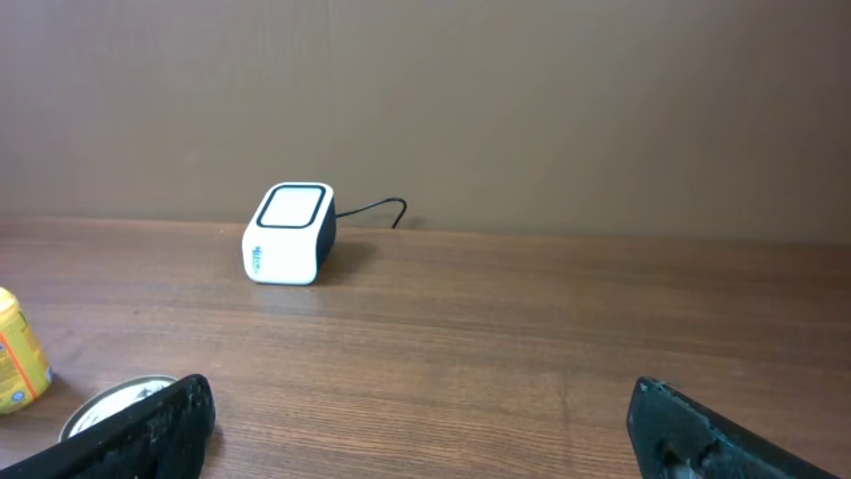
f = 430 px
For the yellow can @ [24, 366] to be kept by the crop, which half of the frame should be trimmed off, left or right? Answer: right
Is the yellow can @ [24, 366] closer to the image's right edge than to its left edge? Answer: no
